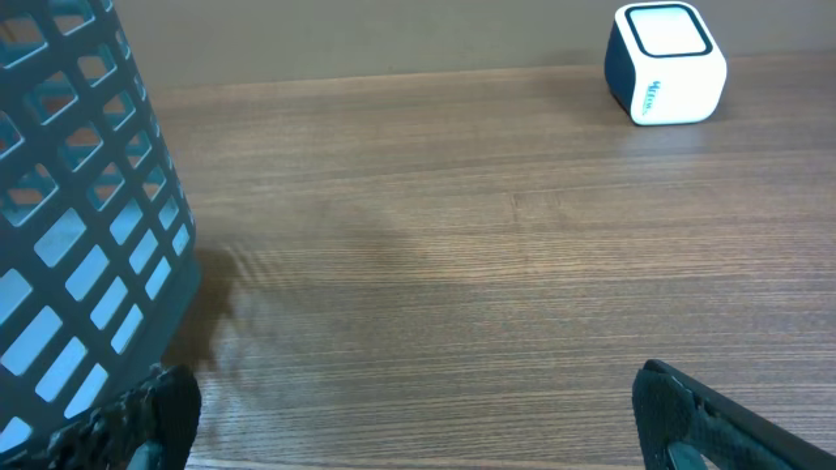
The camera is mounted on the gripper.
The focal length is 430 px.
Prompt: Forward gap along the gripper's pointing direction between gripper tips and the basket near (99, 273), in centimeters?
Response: Looks like 10.5 centimeters.

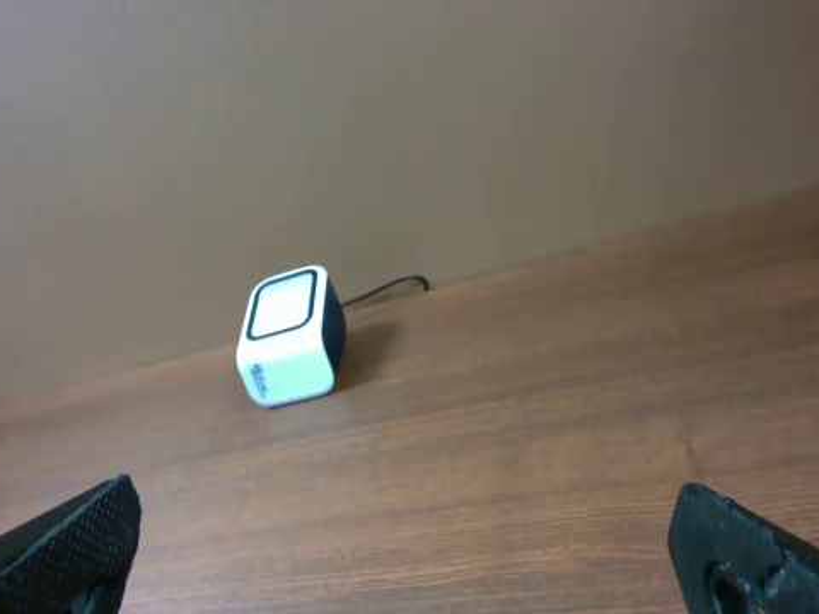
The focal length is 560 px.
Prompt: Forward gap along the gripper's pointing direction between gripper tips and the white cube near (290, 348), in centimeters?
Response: Looks like 36.7 centimeters.

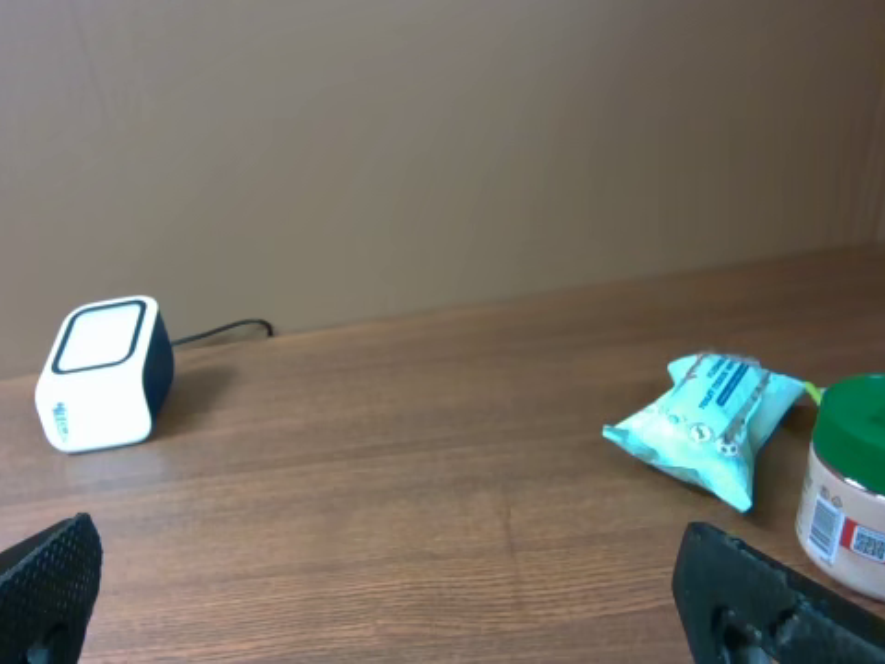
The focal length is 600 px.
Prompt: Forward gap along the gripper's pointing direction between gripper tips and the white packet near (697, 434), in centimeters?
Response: Looks like 21.1 centimeters.

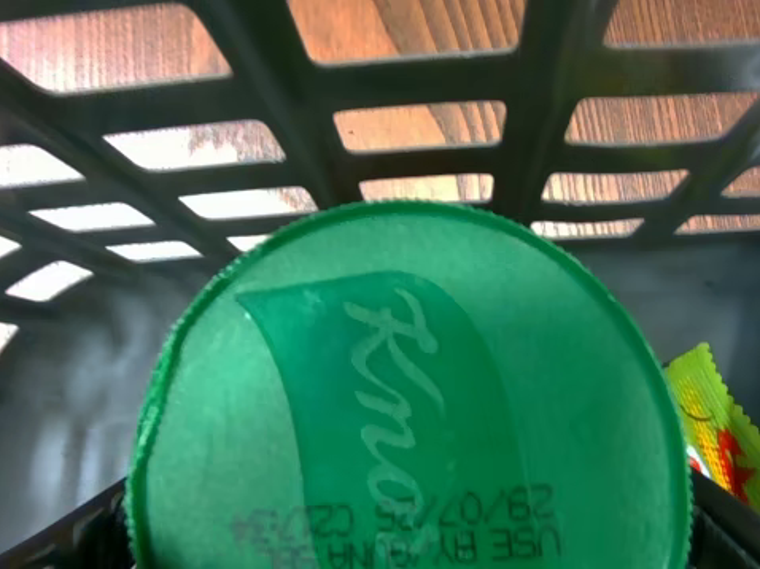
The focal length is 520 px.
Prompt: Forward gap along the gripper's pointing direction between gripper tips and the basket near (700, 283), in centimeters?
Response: Looks like 5.5 centimeters.

